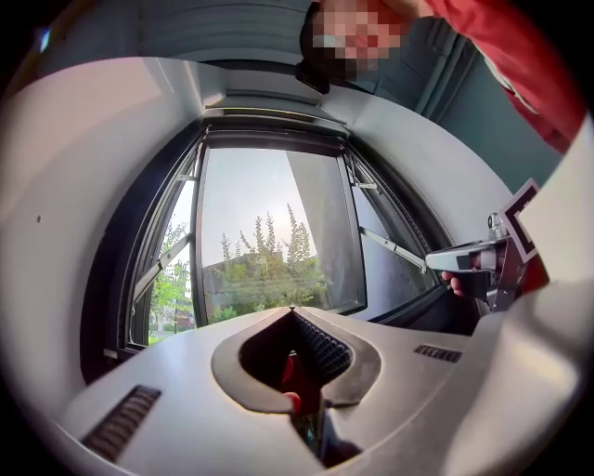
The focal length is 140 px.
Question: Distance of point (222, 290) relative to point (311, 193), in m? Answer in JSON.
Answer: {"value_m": 0.532}

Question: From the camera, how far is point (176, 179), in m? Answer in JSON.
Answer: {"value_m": 0.316}

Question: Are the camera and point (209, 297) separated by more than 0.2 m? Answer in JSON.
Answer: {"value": true}

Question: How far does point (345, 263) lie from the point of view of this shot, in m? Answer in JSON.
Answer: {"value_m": 0.608}

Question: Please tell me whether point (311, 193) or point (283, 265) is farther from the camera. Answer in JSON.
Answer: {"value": "point (311, 193)"}

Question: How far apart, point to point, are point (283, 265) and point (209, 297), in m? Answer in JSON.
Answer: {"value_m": 0.299}

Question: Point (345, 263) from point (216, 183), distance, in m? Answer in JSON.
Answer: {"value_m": 0.642}

